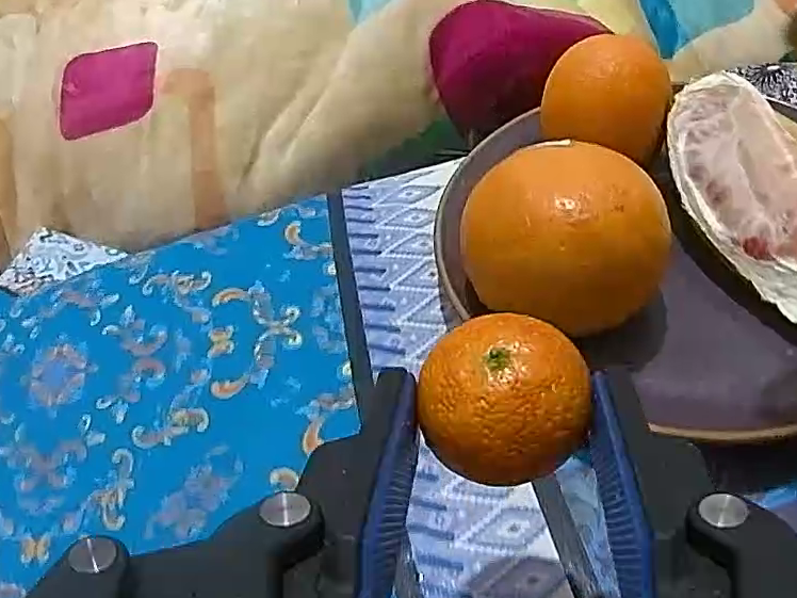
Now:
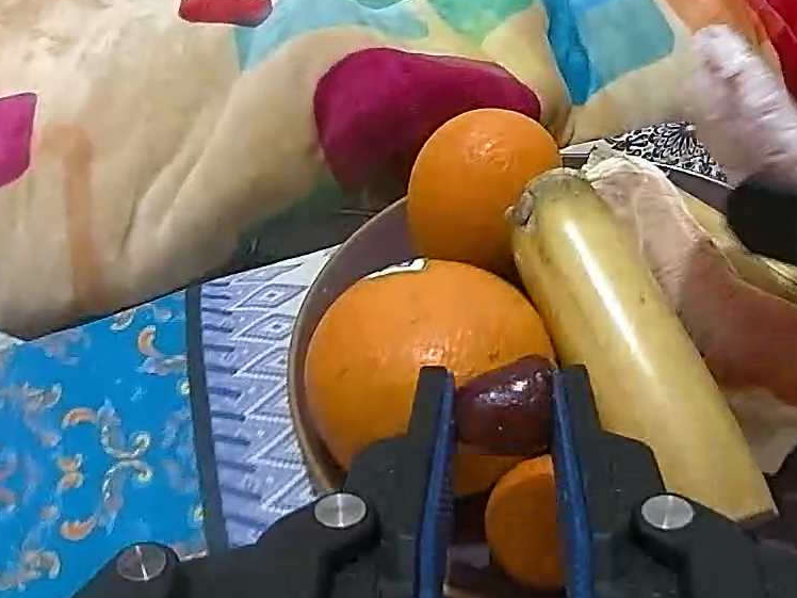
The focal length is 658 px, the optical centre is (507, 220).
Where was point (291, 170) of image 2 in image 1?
[407, 107]
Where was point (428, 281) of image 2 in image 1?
[576, 156]
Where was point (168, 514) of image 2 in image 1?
[318, 370]
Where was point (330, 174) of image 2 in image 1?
[444, 111]
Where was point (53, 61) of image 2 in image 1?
[170, 14]
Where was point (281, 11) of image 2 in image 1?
out of view
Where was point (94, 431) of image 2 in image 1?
[245, 306]
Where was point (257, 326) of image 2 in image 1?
[398, 218]
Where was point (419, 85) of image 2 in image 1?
[525, 34]
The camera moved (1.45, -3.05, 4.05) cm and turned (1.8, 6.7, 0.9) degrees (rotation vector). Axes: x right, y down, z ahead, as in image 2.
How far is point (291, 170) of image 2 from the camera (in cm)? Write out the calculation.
Match in image 1: (407, 107)
Lens distortion: too large to triangulate
Depth ~ 38.8 cm
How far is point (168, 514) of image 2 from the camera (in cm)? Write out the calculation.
Match in image 1: (318, 370)
Lens distortion: too large to triangulate
Depth ~ 16.9 cm
